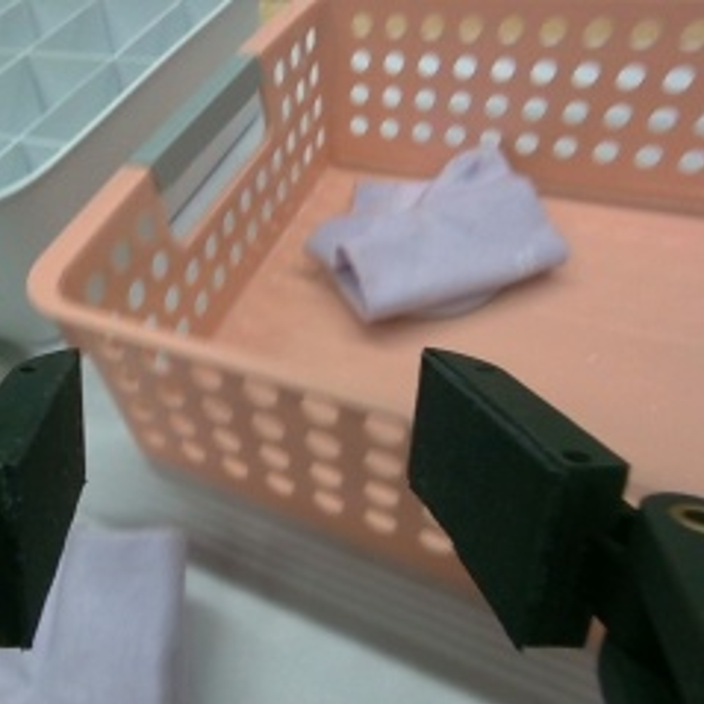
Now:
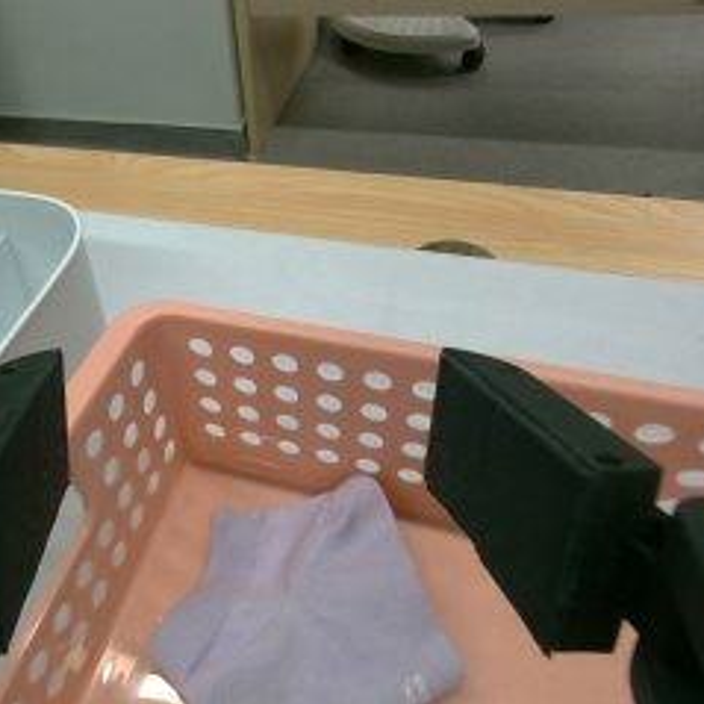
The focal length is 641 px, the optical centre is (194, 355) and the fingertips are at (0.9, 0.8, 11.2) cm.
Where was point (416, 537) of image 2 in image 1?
[561, 209]
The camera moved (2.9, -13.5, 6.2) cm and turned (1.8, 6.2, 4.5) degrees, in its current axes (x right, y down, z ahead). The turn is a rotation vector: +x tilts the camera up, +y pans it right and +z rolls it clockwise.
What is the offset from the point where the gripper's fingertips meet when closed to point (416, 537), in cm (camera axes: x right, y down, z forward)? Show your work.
Same point in image 1: (561, 209)
Lens distortion: small
With the camera's turn undone = (561, 209) rotated by (-1.8, -6.2, -4.5) degrees = (461, 213)
Shift in y = 213 - 537 = -324 px
Pixels from centre = 213 - 355 = -142 px
Depth = (focal length * move down - pixels from centre * move ahead) / shift = (641 * (-13.5) - (-142) * 6.2) / (-324) = (-8653.5 - (-880.4)) / (-324) = -7773.1 / (-324) = 24.0 cm
Right of the camera = (x - centre x) * depth / focal length = (416 - 194) * 24.0 / 641 = 8.3 cm
Down from the camera = (y - centre y) * depth / focal length = (537 - 355) * 24.0 / 641 = 6.8 cm
From the fingertips = (right, down, depth) - fingertips = (8.3, 6.8, 24.0) - (0.9, 0.8, 11.2) = (7.4, 6.0, 12.8) cm
Between the fingers? no
